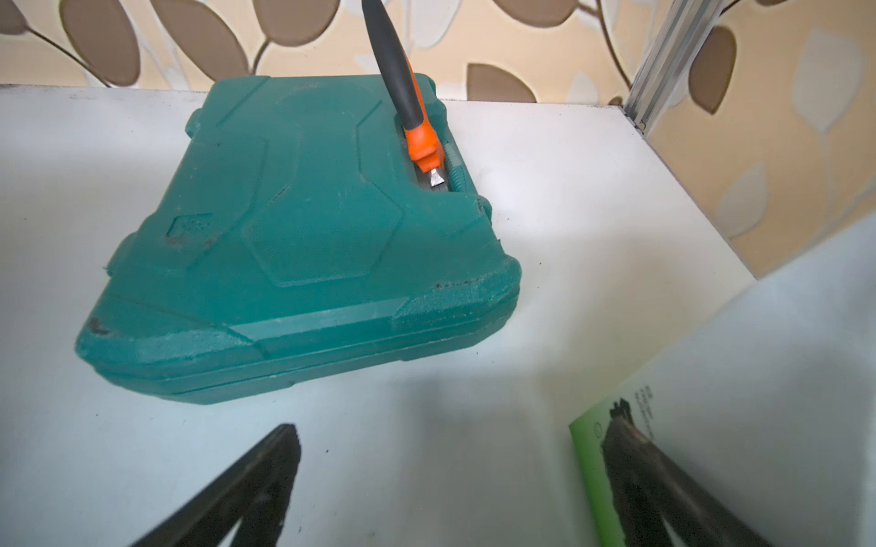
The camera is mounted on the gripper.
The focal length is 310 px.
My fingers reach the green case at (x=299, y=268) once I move 68 mm left, 25 mm up and 62 mm forward.
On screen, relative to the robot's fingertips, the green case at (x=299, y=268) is higher.
